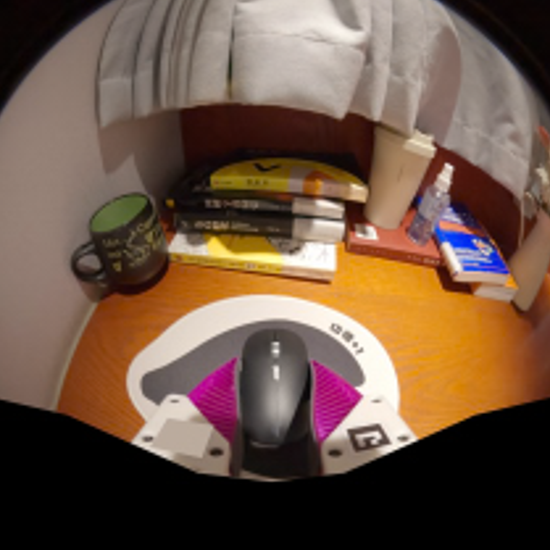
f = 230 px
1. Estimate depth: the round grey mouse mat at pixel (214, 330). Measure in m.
0.226 meters
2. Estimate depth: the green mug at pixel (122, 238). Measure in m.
0.194 meters
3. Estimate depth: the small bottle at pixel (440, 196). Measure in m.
0.241 meters
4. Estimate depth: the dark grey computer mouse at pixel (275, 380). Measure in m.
0.117 meters
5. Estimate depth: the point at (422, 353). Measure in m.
0.211 meters
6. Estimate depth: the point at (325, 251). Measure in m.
0.276 meters
